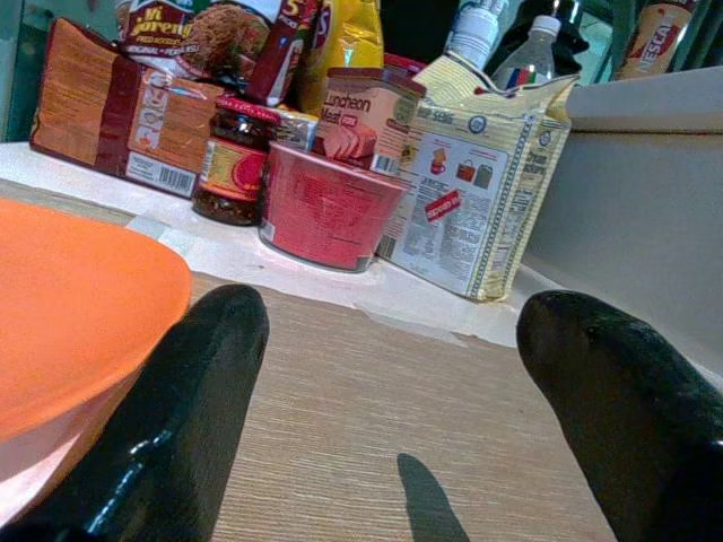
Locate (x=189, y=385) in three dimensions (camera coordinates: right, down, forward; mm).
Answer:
(-24, 17, 64)

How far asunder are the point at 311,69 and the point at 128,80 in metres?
0.18

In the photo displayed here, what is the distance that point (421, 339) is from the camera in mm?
291

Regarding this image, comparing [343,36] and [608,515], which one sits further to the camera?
[343,36]

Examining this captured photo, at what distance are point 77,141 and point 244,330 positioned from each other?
454 millimetres

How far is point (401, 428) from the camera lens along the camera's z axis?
18.2cm

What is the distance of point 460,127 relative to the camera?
1.386 feet

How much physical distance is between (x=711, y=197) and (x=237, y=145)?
1.293 ft

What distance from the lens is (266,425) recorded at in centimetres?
15.6

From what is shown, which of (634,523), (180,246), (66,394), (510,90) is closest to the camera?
(634,523)

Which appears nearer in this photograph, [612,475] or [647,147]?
[612,475]

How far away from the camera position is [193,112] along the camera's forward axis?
43.7 centimetres

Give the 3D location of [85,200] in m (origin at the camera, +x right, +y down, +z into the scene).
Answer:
(-0.209, -0.049, 0.338)

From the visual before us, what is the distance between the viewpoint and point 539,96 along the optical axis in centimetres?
40.9

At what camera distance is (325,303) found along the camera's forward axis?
0.30 meters

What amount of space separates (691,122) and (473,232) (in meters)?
0.19

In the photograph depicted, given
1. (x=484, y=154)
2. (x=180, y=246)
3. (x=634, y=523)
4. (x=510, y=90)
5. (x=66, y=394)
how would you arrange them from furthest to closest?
(x=510, y=90) → (x=484, y=154) → (x=180, y=246) → (x=66, y=394) → (x=634, y=523)

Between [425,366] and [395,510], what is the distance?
0.12 m

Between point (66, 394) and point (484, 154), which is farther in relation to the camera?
point (484, 154)

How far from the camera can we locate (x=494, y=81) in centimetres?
51.8

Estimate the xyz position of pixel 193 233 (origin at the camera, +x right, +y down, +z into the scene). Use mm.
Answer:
(-136, -26, 363)

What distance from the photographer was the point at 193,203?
43.0cm

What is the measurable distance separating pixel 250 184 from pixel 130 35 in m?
0.18
